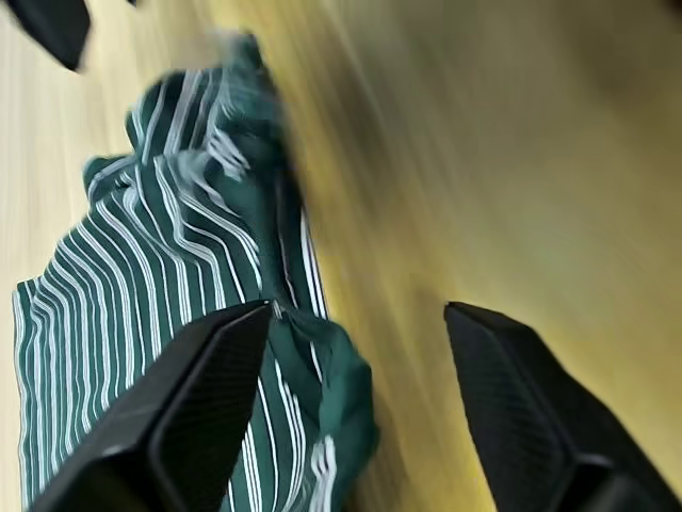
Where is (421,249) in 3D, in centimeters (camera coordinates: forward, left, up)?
(14.6, -3.4, 1.3)

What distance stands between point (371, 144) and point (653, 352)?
0.468ft

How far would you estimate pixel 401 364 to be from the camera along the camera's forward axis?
141 mm

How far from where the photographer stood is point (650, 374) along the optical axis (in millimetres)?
105

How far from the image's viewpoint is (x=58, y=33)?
124mm

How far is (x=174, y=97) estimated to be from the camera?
21.2cm

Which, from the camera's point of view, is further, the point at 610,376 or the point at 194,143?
the point at 194,143

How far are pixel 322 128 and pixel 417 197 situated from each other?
0.238ft

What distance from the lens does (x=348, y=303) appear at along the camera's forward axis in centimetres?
15.8

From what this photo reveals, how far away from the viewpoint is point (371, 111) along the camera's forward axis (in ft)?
0.559

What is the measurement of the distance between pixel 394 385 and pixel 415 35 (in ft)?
0.569

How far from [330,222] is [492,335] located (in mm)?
116

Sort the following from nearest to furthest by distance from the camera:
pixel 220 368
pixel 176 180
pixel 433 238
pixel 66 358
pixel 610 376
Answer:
pixel 220 368 < pixel 610 376 < pixel 433 238 < pixel 176 180 < pixel 66 358

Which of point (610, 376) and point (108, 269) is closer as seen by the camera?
point (610, 376)

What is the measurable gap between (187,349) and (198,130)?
18.7cm

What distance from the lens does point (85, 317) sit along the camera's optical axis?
26.6 cm

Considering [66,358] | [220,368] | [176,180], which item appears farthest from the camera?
[66,358]

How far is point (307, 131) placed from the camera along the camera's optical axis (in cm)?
18.5

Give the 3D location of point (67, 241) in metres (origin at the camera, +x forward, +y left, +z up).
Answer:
(0.272, 0.236, 0.030)

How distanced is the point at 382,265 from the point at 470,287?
0.134 ft

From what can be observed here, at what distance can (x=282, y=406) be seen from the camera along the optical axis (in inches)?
6.28

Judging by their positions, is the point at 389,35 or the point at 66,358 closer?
the point at 389,35

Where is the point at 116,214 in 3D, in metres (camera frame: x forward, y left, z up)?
(0.238, 0.170, 0.046)
